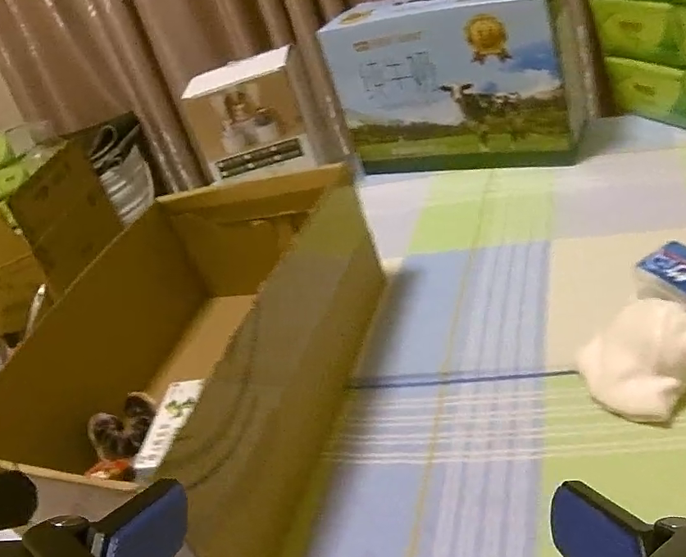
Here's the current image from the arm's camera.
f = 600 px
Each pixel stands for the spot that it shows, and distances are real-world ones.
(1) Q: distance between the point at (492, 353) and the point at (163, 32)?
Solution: Roughly 1521 mm
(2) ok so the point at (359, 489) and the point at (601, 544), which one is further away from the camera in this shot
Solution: The point at (359, 489)
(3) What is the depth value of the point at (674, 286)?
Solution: Roughly 408 mm
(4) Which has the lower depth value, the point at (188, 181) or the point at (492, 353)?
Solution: The point at (492, 353)
